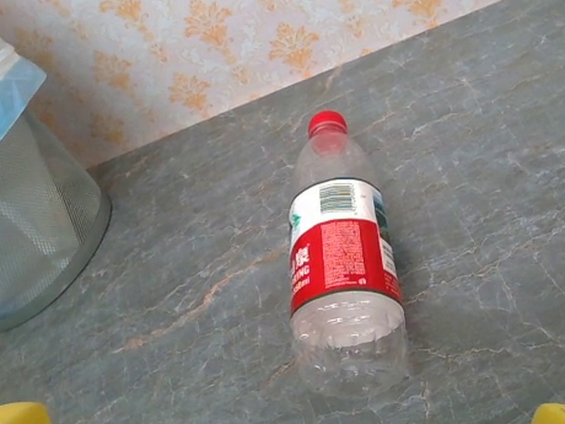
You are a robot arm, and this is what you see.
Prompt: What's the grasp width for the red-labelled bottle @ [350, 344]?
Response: 2.4 in

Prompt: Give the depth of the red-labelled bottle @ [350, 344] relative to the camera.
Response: 9.9 in

